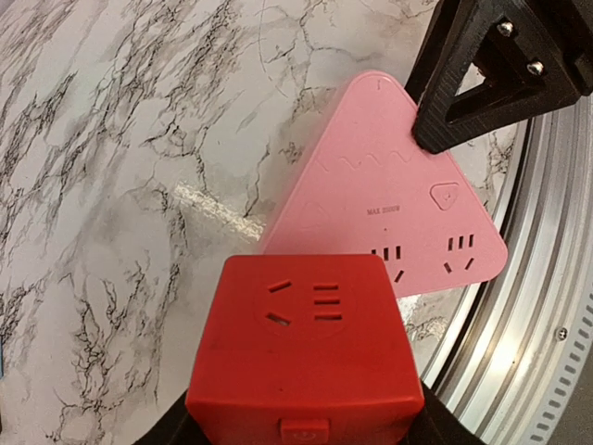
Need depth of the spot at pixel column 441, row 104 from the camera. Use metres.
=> Around 0.116 metres.
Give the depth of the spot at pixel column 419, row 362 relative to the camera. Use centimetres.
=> Around 18.4 centimetres.
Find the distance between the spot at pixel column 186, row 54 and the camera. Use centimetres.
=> Around 22.2 centimetres.
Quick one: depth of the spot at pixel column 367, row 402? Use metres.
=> Around 0.063 metres.
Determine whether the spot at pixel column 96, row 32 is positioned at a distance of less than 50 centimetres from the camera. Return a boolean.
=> True
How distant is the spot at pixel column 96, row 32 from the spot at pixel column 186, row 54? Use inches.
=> Around 5.1 inches.
